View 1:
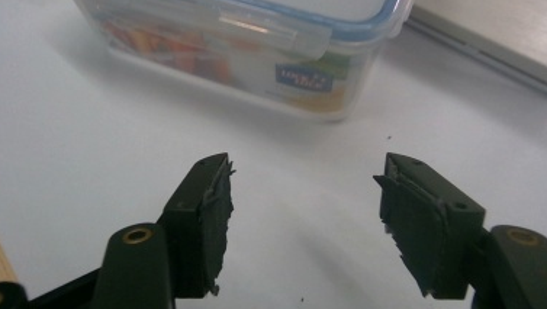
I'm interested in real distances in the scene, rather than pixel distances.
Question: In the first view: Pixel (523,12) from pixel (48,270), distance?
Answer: They're about 12.4 inches apart.

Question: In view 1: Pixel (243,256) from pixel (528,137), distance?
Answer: Around 6.6 inches.

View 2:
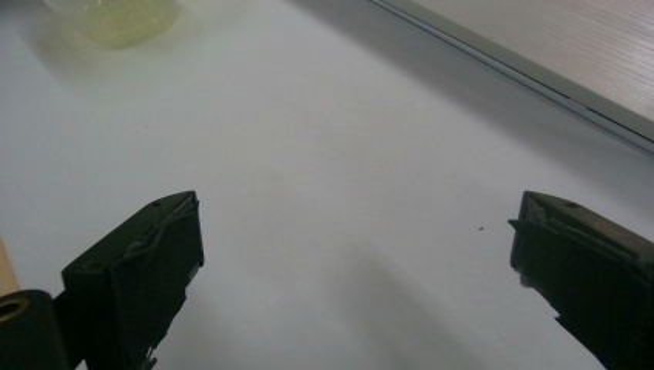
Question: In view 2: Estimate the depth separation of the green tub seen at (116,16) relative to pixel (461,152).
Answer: The green tub seen at (116,16) is 3.0 inches farther back.

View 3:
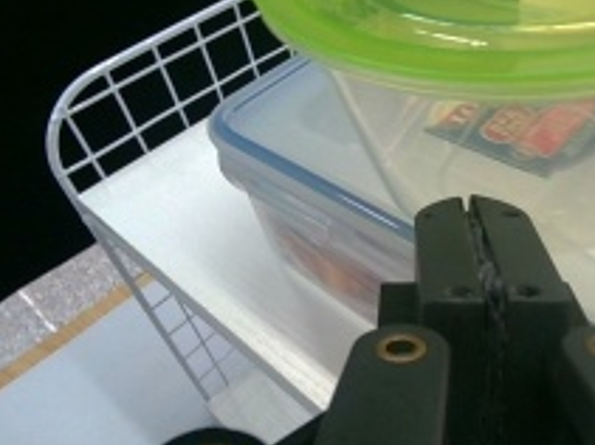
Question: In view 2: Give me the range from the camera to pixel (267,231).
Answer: Around 6.4 inches.

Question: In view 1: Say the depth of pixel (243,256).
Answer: It's about 5.8 inches away.

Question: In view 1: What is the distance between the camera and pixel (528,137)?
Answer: The depth is 6.8 inches.

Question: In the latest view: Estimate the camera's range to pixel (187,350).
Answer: Maybe 19.6 inches.

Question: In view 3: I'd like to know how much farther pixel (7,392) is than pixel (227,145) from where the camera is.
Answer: Around 12.5 inches deeper.

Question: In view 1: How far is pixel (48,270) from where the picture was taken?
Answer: It's roughly 5.8 inches from the lens.

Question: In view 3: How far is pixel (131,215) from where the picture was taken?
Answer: About 11.8 inches from the camera.

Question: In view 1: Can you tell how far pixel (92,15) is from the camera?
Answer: It's about 7.6 inches away.

